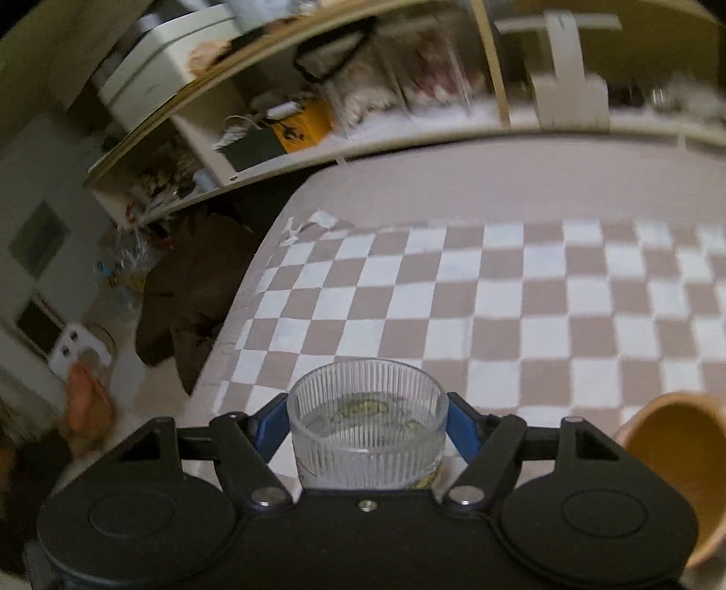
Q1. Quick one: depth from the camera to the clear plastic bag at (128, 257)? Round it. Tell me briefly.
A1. About 1.00 m from the camera.

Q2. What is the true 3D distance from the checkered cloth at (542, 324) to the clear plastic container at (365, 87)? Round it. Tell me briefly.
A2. Close to 0.60 m.

